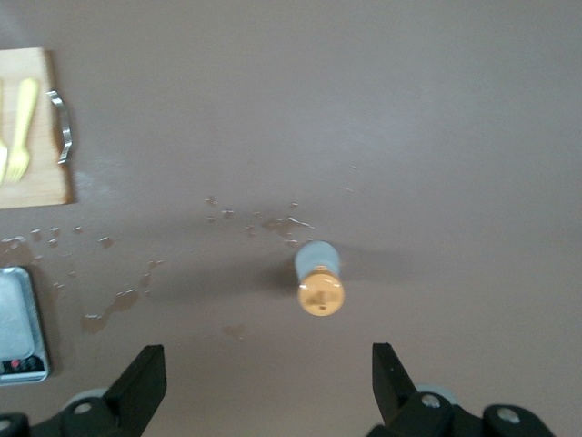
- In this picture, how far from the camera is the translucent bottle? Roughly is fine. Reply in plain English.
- From the viewpoint of this photo, the translucent bottle is 42 cm away.
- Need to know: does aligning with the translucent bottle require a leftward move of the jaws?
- no
